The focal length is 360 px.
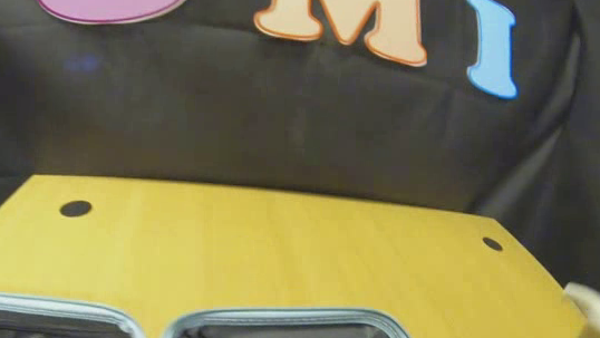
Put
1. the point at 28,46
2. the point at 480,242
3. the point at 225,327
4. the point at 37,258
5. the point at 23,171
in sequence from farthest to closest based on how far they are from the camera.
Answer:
the point at 480,242
the point at 23,171
the point at 28,46
the point at 37,258
the point at 225,327

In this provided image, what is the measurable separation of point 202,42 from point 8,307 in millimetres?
500

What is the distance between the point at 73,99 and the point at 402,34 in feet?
1.967

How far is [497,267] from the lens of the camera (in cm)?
62.9

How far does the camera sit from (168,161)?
0.624 m

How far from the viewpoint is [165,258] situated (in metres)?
0.418

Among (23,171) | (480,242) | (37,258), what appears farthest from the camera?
(480,242)

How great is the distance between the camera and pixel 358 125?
68.0 cm

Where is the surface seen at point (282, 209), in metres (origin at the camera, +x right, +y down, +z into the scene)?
(-0.030, 0.080, 0.629)

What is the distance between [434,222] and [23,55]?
869 mm

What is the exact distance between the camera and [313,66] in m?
0.603

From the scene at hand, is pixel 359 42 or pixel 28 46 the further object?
pixel 359 42

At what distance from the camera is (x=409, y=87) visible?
0.668m

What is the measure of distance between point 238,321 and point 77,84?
0.508 metres

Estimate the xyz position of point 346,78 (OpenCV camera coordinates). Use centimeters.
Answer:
(9.0, -18.6, 62.9)

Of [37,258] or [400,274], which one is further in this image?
[400,274]

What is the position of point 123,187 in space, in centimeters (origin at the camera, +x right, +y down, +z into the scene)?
(-31.2, 2.9, 58.2)

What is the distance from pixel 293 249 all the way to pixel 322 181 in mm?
244

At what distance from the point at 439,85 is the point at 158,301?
0.672 m

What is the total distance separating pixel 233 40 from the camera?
0.547 metres

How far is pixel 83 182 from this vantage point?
0.572 m

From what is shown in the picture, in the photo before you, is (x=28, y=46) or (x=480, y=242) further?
(x=480, y=242)

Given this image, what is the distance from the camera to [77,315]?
0.703 feet
